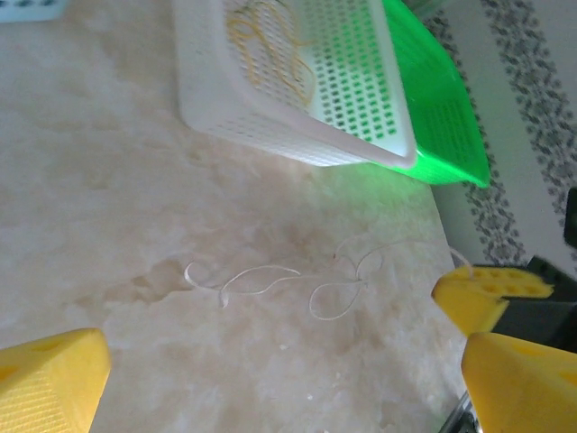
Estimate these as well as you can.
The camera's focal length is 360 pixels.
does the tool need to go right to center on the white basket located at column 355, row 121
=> yep
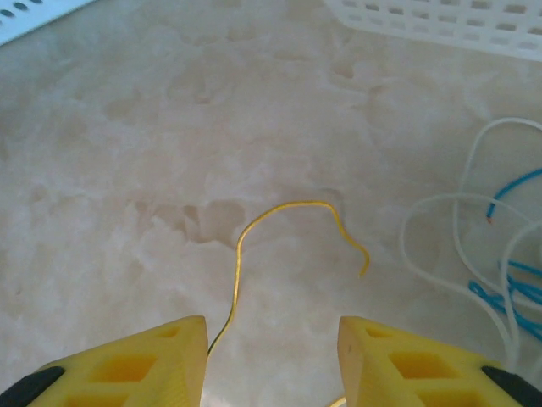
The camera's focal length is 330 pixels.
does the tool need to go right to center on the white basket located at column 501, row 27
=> yep
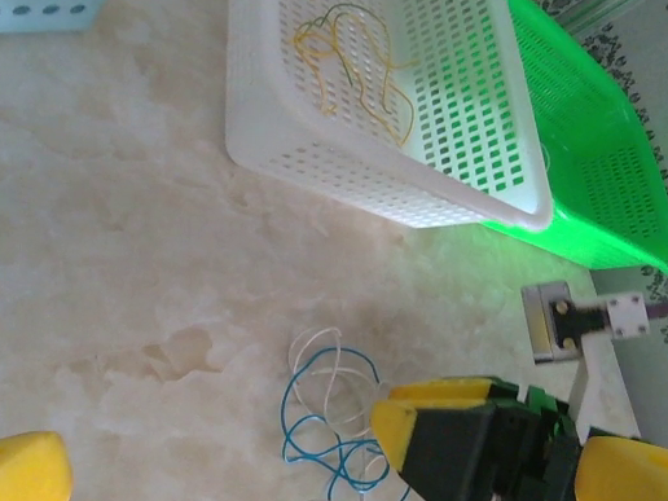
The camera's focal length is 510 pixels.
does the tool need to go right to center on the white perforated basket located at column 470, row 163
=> yep
